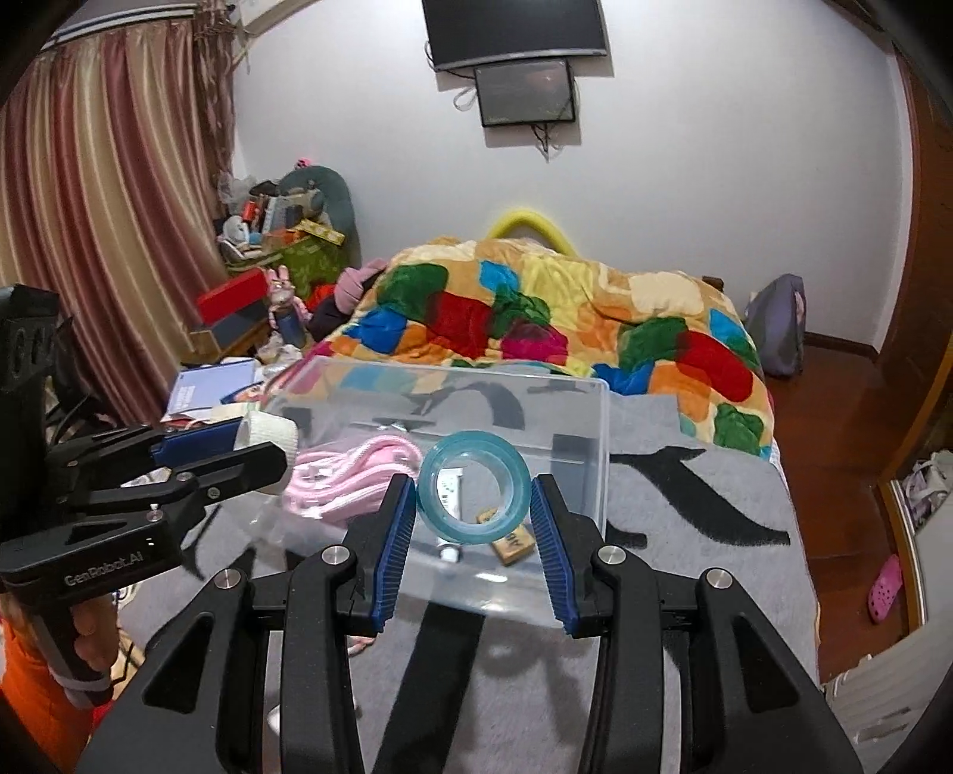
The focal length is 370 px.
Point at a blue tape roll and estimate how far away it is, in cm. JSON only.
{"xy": [481, 447], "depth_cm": 12.6}
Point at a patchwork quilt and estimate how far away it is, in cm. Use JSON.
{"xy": [471, 305], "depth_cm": 75.3}
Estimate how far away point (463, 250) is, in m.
0.820
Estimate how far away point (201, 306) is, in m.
0.980
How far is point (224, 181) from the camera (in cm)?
146.2
